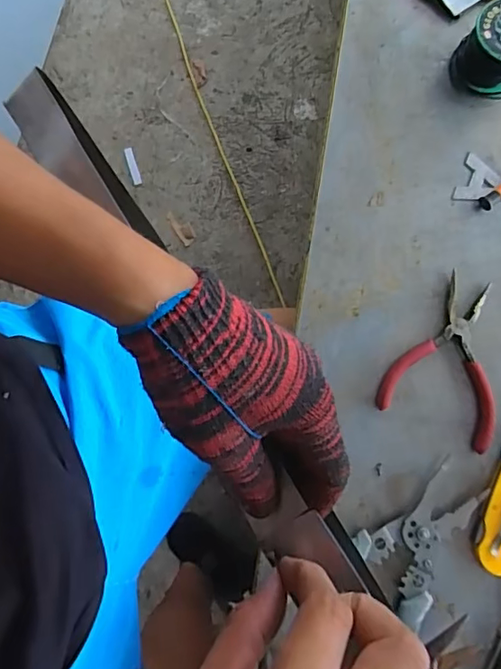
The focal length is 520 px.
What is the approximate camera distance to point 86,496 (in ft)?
1.398

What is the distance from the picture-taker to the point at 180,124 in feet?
4.205

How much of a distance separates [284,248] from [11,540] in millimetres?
992

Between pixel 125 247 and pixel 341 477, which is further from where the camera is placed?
pixel 341 477

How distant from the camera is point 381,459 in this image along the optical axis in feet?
1.609

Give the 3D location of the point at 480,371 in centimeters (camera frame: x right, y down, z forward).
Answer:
(20.8, 2.8, 48.5)

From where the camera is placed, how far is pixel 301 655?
23.2cm

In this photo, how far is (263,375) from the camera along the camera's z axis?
0.248 metres

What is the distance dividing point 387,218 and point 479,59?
0.656ft

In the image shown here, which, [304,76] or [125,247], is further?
[304,76]

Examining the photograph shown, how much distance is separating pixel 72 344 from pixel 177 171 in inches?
37.18

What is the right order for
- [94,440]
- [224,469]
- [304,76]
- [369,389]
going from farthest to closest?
1. [304,76]
2. [369,389]
3. [94,440]
4. [224,469]

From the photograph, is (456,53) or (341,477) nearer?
(341,477)

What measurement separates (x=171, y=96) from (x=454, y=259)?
1.046 meters

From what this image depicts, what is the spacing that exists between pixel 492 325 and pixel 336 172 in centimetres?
20.7

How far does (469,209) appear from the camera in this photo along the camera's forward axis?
504 mm

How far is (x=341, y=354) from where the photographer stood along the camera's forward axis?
49.4 centimetres

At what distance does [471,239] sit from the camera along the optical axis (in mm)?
500

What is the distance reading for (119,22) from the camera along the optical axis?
129.5 centimetres

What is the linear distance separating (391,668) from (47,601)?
26.7cm

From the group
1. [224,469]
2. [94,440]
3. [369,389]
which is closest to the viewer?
[224,469]

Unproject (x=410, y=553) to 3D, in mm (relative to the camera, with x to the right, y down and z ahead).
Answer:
(133, 175, 474)

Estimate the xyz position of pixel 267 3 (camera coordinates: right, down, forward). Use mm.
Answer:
(47, -928, 1308)
